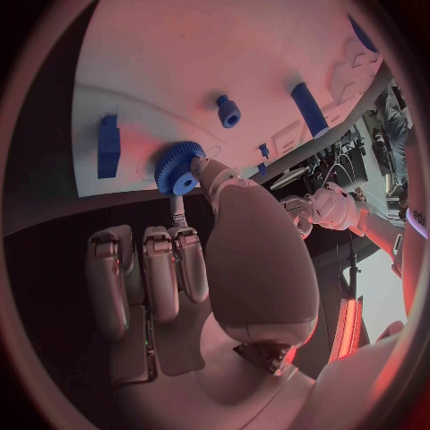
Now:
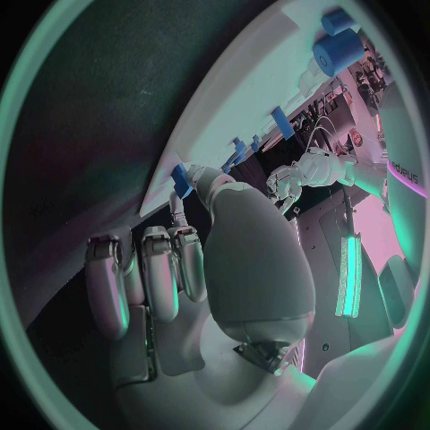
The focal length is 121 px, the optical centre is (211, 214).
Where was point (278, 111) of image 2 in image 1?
[304, 90]
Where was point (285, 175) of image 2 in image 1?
[295, 206]
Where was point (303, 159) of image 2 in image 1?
[318, 193]
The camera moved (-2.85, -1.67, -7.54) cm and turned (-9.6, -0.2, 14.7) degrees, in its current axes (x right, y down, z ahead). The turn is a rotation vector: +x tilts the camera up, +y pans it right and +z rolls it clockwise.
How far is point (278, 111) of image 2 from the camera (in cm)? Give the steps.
Same point in image 1: (304, 90)
Lens distortion: too large to triangulate
Depth by eye: about 12.7 cm
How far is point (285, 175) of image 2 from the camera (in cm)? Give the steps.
Same point in image 1: (295, 206)
Lens distortion: too large to triangulate
Depth by eye: about 35.1 cm
